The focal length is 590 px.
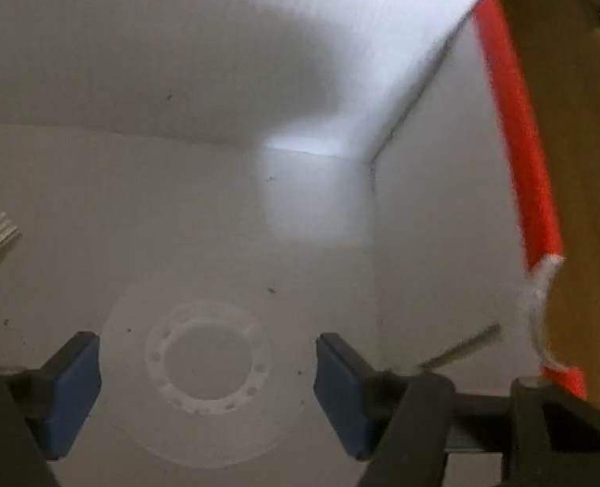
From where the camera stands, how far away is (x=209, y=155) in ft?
0.929

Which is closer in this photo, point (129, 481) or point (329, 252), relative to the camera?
point (129, 481)

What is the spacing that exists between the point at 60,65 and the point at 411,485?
22.4 centimetres

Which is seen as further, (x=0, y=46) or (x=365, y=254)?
(x=365, y=254)

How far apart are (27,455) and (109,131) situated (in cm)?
22.4

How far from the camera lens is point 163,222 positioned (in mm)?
259

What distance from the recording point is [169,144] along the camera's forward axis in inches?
10.97

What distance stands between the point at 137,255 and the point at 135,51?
0.087 metres

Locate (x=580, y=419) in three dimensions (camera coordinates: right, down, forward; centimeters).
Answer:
(4.4, 2.7, 8.2)

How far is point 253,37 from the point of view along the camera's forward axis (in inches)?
9.02

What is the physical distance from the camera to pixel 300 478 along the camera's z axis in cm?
23.1

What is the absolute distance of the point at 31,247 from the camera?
0.229m

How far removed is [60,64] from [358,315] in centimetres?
17.6

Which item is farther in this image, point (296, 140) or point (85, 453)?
point (296, 140)

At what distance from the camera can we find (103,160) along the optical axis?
261mm

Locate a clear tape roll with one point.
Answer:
(204, 368)

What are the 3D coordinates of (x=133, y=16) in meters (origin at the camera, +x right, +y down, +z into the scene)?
(-0.064, -0.089, 0.212)

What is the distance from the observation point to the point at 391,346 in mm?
264
